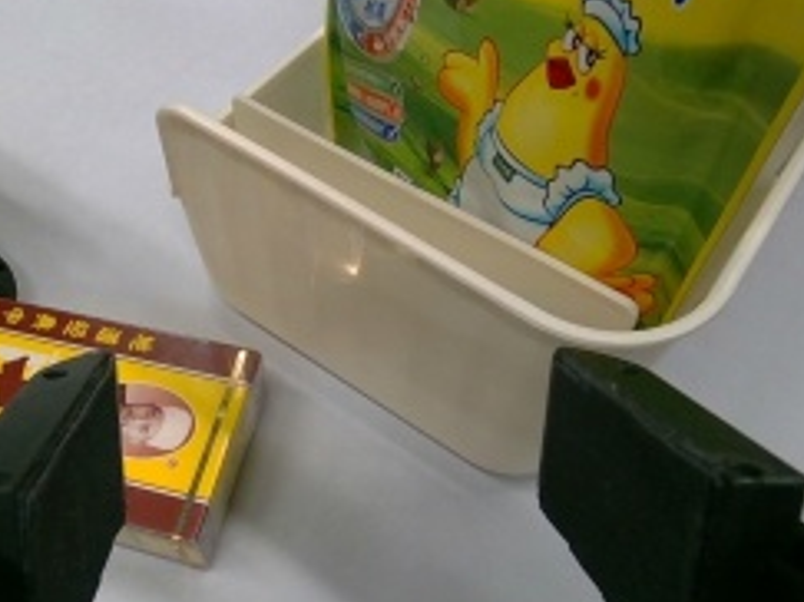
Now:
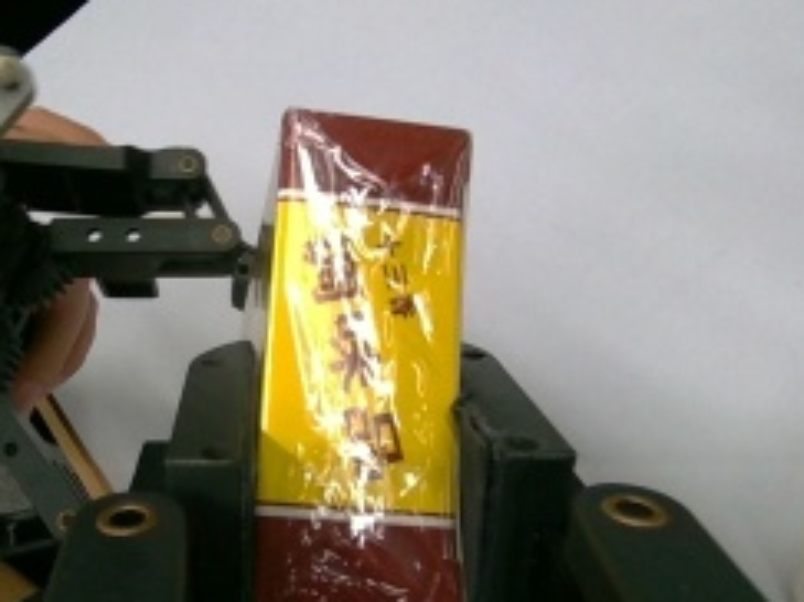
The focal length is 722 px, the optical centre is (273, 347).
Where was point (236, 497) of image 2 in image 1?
on the gripper
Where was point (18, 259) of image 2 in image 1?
moved
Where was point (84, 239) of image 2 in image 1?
moved
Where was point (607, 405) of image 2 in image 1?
[83, 178]
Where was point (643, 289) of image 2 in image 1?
[123, 92]
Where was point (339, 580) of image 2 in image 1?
moved
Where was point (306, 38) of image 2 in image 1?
out of view
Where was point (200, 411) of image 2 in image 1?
on the gripper
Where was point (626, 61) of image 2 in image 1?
out of view
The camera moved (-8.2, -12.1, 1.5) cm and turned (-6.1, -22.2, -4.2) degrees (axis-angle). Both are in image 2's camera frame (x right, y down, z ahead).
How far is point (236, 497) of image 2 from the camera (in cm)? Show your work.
Same point in image 1: it moves with the camera, so can't triangulate
Estimated depth ≈ 7.5 cm
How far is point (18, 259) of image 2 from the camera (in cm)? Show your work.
Same point in image 1: it moved, so can't triangulate
Estimated depth ≈ 17.9 cm
